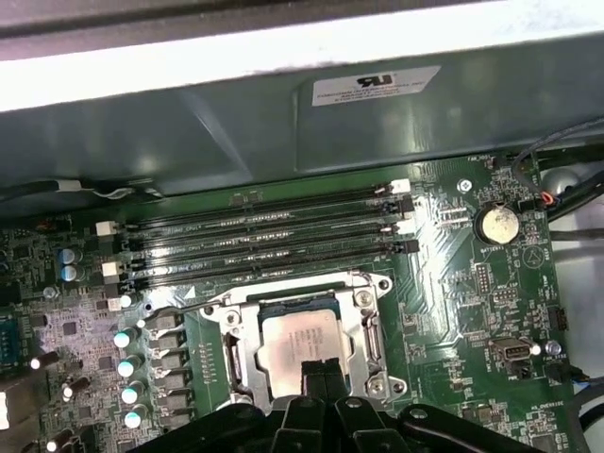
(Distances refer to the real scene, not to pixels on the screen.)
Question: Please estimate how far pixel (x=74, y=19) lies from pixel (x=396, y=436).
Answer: Around 10.4cm, point to point.

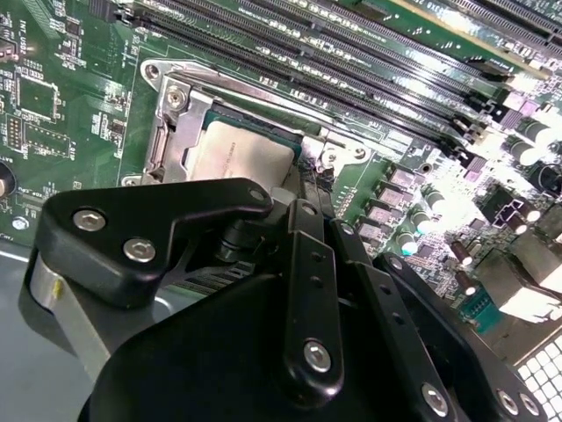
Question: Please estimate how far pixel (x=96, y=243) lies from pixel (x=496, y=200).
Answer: Around 16.8cm, point to point.

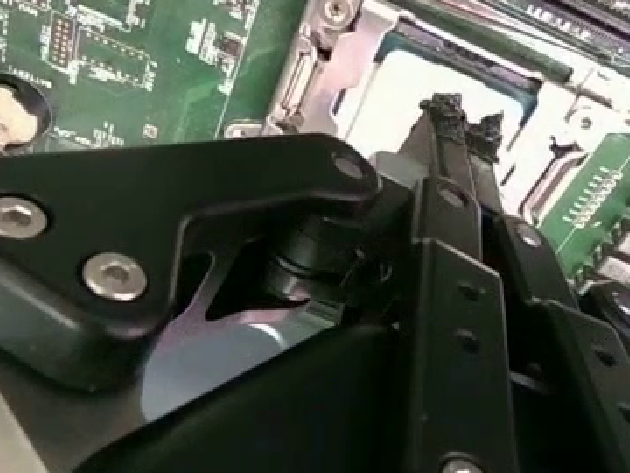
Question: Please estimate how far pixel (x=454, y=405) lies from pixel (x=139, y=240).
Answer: Around 3.9cm, point to point.

